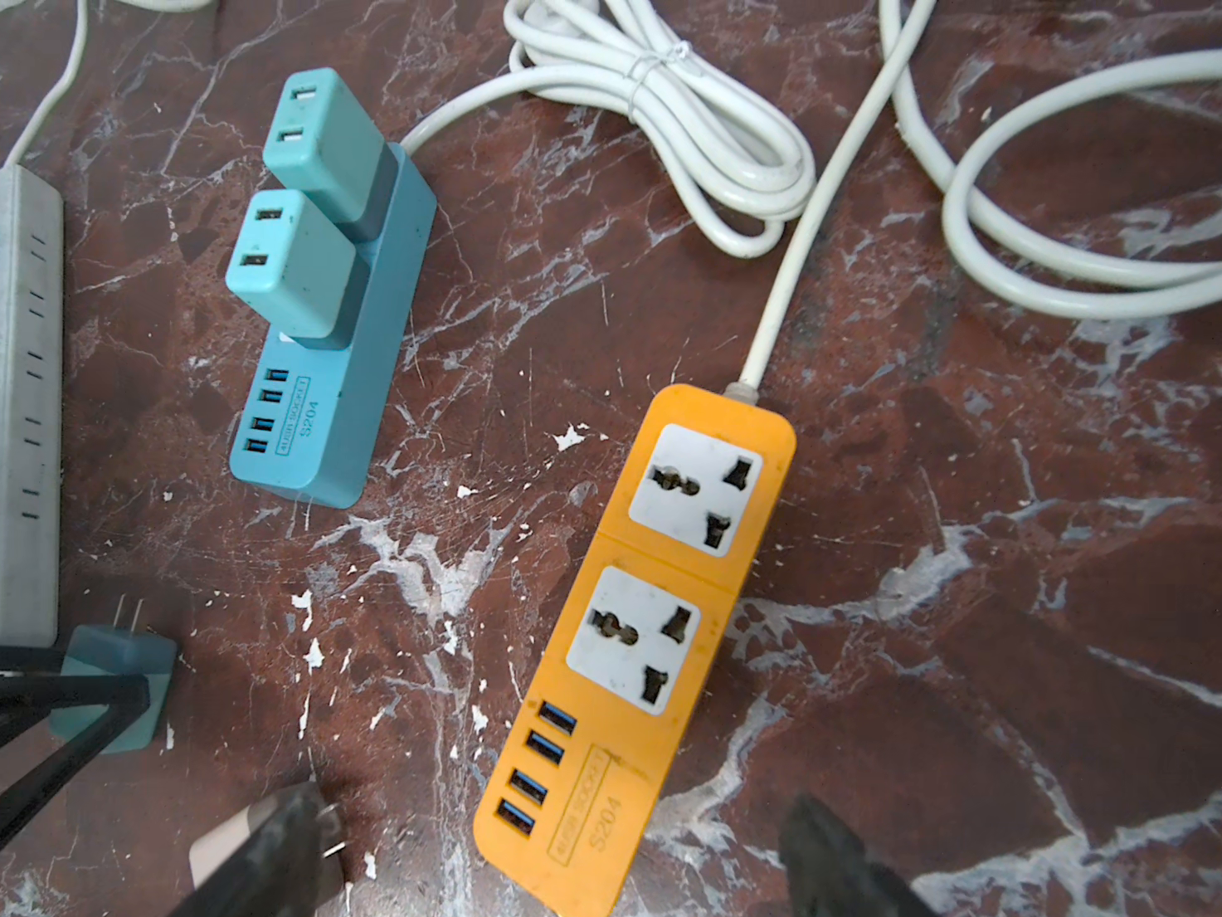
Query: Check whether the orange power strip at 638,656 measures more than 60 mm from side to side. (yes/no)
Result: no
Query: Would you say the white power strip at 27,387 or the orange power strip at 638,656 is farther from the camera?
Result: the white power strip
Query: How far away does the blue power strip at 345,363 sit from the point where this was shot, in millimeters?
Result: 241 mm
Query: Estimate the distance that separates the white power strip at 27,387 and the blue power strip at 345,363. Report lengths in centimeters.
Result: 22.6 cm
